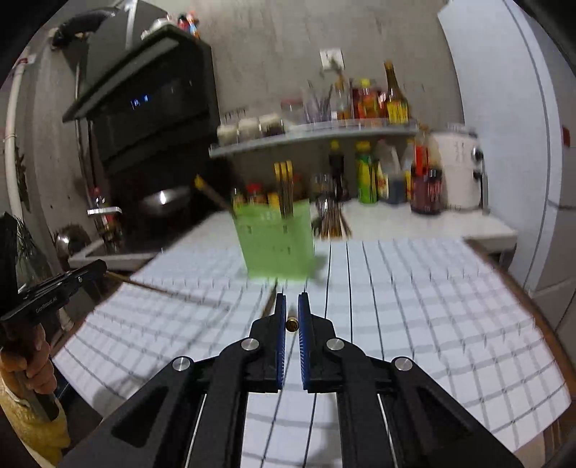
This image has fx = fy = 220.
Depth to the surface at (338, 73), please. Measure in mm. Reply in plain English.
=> The distance from the camera to the surface at (338, 73) comes out to 670 millimetres.
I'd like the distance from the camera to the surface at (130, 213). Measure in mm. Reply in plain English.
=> From the lens, the surface at (130, 213) is about 794 millimetres away.
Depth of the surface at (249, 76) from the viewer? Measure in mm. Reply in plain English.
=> The photo places the surface at (249, 76) at a depth of 727 millimetres.
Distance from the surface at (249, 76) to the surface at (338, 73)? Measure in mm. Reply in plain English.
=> As the crow flies, the surface at (338, 73) to the surface at (249, 76) is 371 millimetres.
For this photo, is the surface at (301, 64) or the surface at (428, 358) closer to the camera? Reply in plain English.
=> Comparing how far the surface at (301, 64) and the surface at (428, 358) are from the camera, the nearer is the surface at (428, 358).
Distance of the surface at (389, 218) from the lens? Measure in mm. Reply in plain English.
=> Seen from the camera, the surface at (389, 218) lies at a depth of 650 millimetres.
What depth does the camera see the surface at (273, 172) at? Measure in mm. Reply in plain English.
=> The surface at (273, 172) appears at a camera distance of 904 millimetres.
